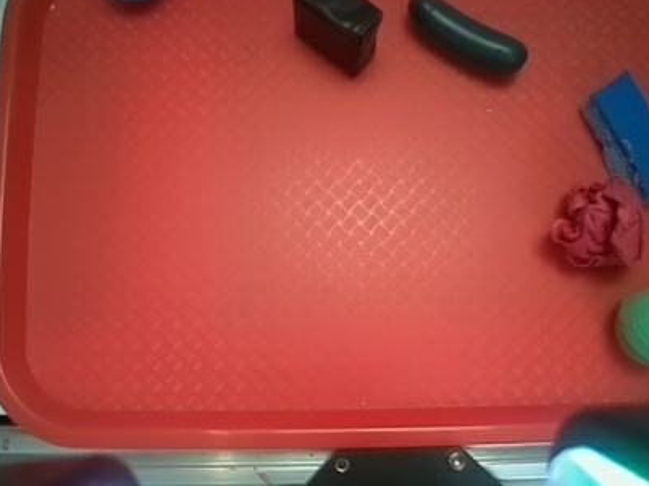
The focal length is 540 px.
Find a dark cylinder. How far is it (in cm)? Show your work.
Location: (468, 36)
Endpoints: (408, 8), (519, 68)
Apparent span = √((519 − 408)² + (68 − 8)²) = 126 px
Actual span ≈ 7.3 cm
Depth = focal length × actual span ÷ apparent span = 540 × 7.3 ÷ 126 = 31.3 cm
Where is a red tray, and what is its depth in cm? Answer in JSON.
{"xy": [349, 373], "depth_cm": 29.6}
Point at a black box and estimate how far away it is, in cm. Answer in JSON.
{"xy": [336, 18], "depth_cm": 27.5}
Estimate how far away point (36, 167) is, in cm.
30.3
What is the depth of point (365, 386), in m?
0.296
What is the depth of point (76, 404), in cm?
29.3
